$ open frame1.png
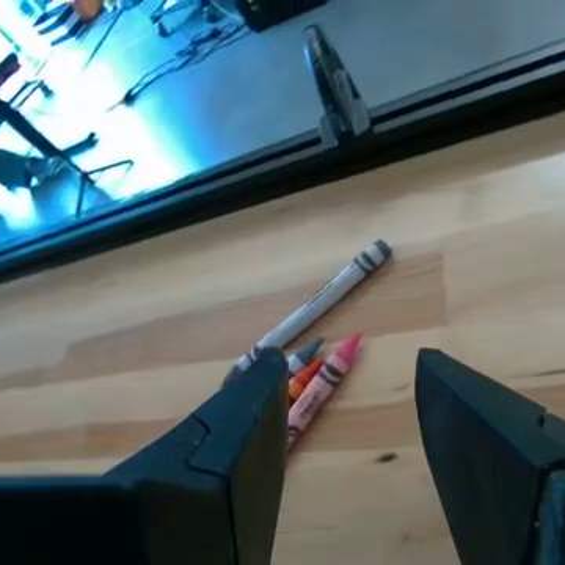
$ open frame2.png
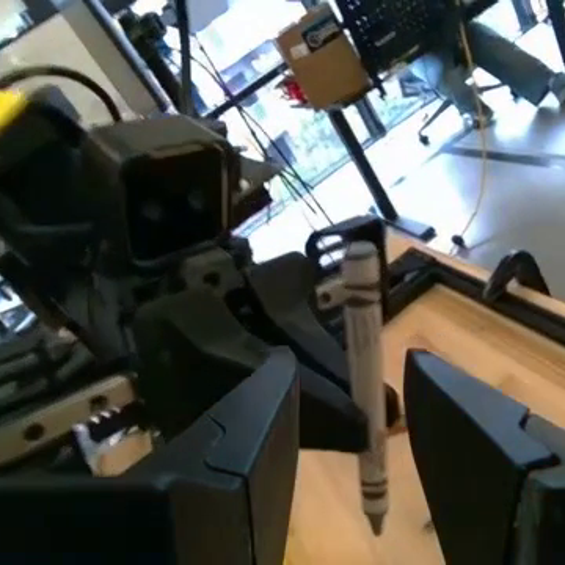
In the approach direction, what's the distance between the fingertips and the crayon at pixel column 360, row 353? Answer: That'd be 2.0 cm.
